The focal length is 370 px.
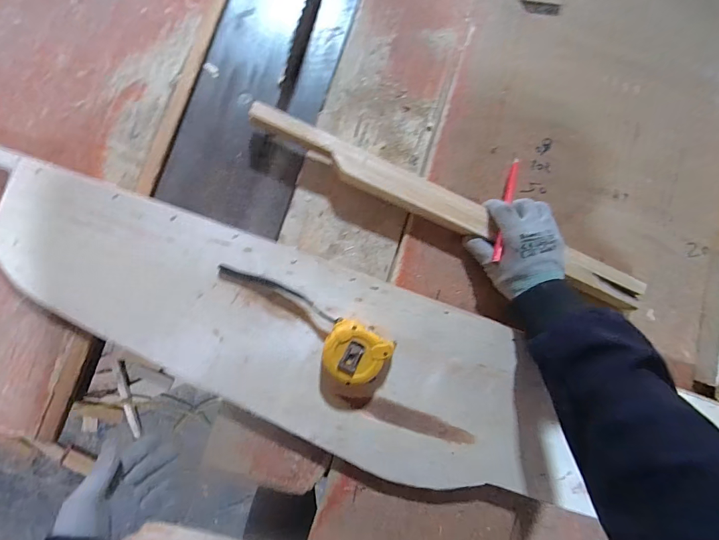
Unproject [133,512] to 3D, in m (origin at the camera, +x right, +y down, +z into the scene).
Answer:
(-0.266, 0.286, 0.442)

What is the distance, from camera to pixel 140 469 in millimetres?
465

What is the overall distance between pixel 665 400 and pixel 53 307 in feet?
2.02

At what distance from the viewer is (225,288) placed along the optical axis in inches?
16.42

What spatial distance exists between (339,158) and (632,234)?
433mm

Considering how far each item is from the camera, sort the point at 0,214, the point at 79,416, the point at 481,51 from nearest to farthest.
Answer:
the point at 0,214
the point at 481,51
the point at 79,416

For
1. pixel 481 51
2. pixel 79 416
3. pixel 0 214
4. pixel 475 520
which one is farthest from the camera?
pixel 79 416

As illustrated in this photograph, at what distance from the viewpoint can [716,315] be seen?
51.6 centimetres

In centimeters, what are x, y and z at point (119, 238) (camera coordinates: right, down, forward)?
(-25.9, -3.4, 40.5)

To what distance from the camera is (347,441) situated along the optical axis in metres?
0.44

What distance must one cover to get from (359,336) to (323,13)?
43.0 centimetres

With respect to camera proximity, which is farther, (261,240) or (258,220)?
(258,220)

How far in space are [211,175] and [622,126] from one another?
1.878 feet

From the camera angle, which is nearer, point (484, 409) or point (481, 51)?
point (484, 409)

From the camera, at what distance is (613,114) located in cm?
54.0

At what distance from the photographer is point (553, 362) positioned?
15.53 inches

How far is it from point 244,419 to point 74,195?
0.31m

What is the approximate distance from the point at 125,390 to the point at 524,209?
125.5cm

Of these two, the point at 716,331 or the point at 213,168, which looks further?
the point at 716,331

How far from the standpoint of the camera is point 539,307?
17.16 inches

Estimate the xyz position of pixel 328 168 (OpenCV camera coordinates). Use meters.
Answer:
(-0.040, -0.132, 0.486)

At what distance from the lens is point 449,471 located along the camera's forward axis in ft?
1.49

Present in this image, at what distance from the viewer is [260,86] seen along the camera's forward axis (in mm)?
474
